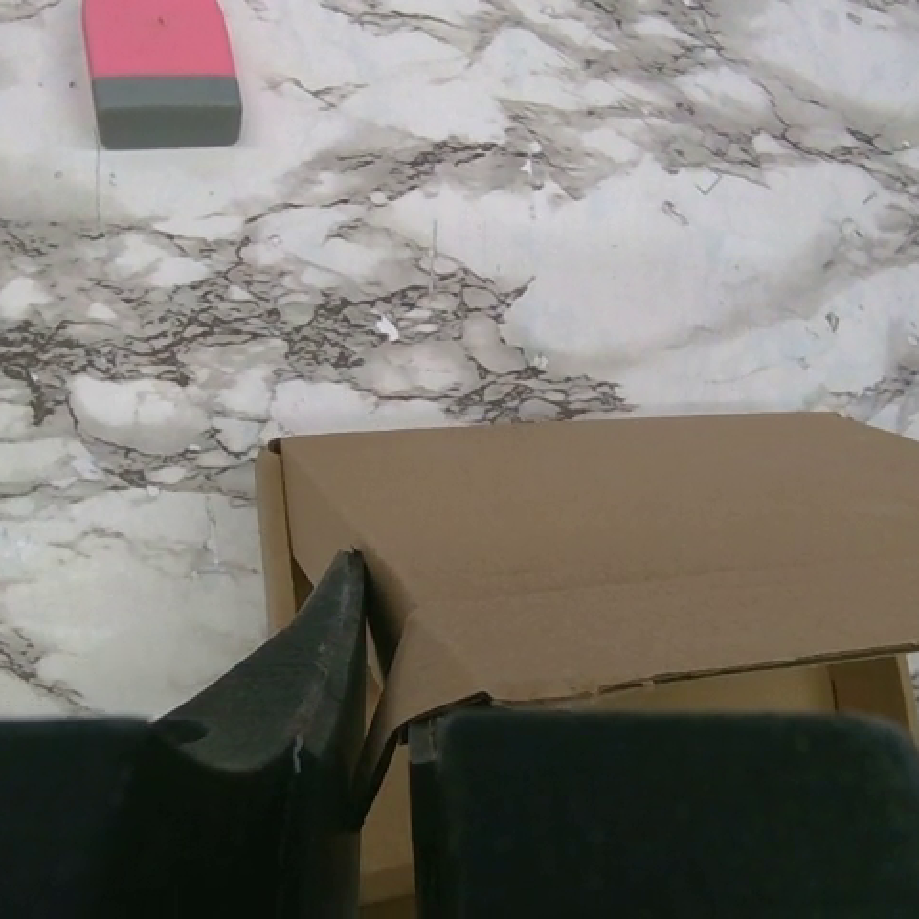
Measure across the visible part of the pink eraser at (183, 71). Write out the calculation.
Physical span ~ 4.2 cm
Edges: (91, 75), (234, 69)
Apparent span = sqrt((234 - 91)**2 + (75 - 69)**2) = 143 px
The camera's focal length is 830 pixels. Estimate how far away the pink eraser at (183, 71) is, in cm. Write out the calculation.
Depth = focal length * physical span / apparent span = 830 * 4.2 / 143 = 24.4 cm
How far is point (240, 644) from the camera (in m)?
0.243
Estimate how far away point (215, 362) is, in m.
0.257
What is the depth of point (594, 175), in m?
0.313
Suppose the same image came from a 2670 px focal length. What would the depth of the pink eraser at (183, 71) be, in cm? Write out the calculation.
Depth = focal length * physical span / apparent span = 2670 * 4.2 / 143 = 78.4 cm
